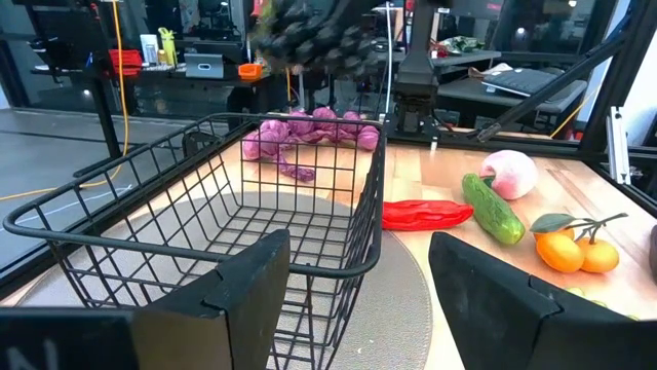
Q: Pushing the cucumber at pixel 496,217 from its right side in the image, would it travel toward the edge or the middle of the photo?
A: the middle
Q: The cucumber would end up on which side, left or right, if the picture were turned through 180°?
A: left
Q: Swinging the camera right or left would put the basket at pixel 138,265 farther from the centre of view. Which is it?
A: right
